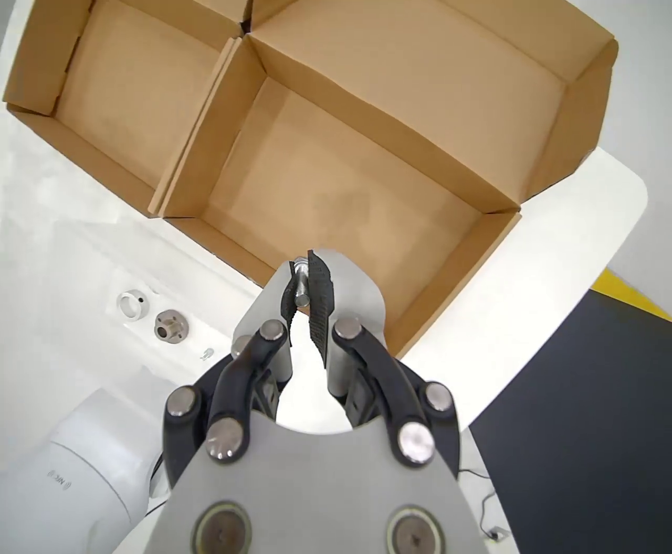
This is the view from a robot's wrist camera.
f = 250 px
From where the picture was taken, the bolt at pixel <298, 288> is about 124 mm away.
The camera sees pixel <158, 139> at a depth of 340 mm.
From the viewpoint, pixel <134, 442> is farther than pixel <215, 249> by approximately 117 mm.
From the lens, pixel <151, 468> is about 409 mm away.
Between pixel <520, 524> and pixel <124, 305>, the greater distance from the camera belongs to pixel <520, 524>.
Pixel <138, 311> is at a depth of 395 mm.
